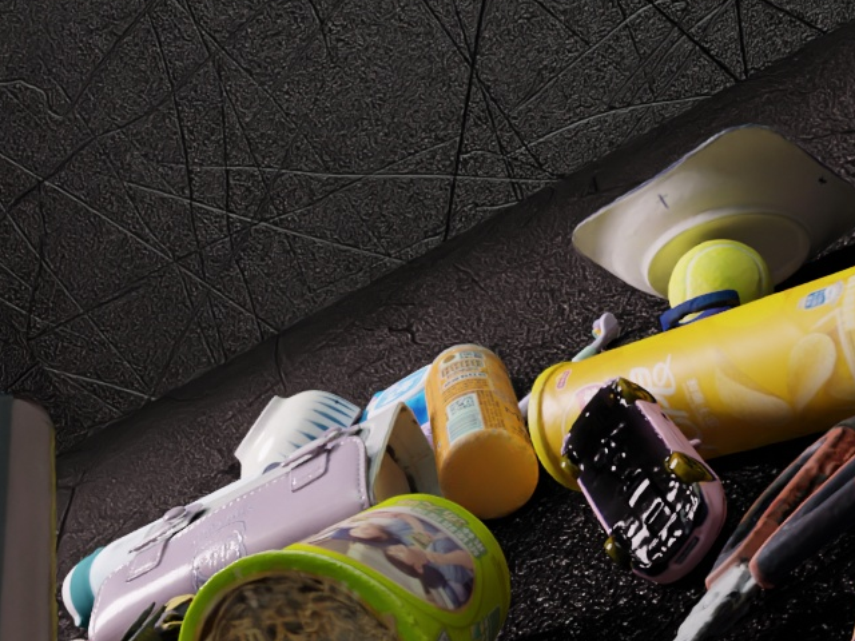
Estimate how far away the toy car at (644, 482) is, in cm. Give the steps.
Opposite edges: (580, 410), (698, 563)
Physical size parallel to the image plane ≈ 8.6 cm
Size in the image = √((698 − 580)² + (563 − 410)²) = 193 px
Focal length ≈ 1230 px
Depth = focal length × physical size / size in the image = 1230 × 8.6 / 193 = 54.8 cm
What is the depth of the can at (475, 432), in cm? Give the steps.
Opposite edges: (447, 348), (503, 517)
Physical size parallel to the image plane ≈ 11.0 cm
Size in the image = √((503 − 447)² + (517 − 348)²) = 178 px
Depth = focal length × physical size / size in the image = 1230 × 11.0 / 178 = 76.0 cm
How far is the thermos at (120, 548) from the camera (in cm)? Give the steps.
Opposite edges: (76, 625), (274, 460)
Physical size parallel to the image plane ≈ 19.9 cm
Size in the image = √((274 − 76)² + (625 − 460)²) = 258 px
Depth = focal length × physical size / size in the image = 1230 × 19.9 / 258 = 94.9 cm
